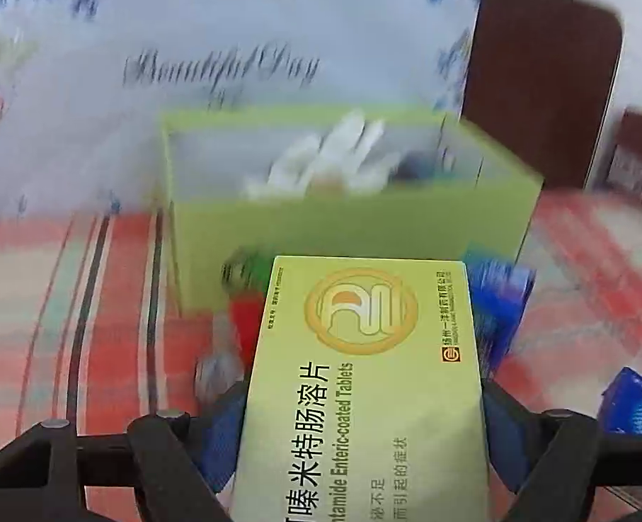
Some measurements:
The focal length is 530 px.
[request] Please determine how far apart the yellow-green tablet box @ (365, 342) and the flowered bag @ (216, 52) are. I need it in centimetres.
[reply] 35.7cm
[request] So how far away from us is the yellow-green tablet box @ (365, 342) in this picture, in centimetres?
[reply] 14.6cm
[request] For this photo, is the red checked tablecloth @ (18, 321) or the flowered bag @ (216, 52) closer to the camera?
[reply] The red checked tablecloth
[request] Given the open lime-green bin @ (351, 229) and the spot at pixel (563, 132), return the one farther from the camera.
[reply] The spot at pixel (563, 132)
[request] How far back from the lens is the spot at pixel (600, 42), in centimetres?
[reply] 50.7cm
